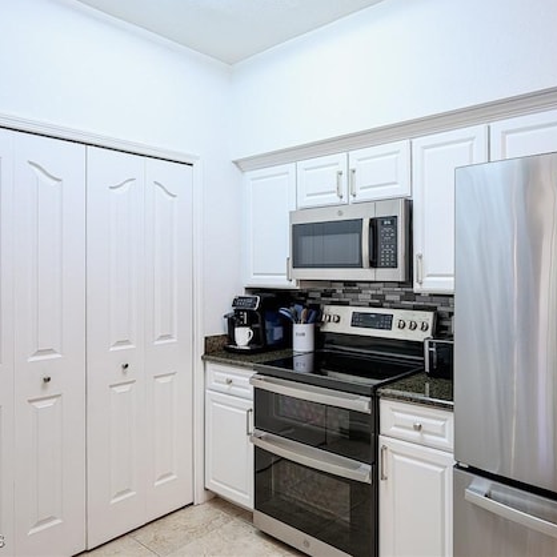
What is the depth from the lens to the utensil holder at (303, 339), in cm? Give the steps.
Edge pixels: (303, 323), (303, 352)
Actual span across the line of sight ~ 17.9 cm
Span in the image = 352 - 323 = 29 px
Focal length ~ 470 px
Depth = focal length * actual span / span in the image = 470 * 17.9 / 29 = 290.1 cm
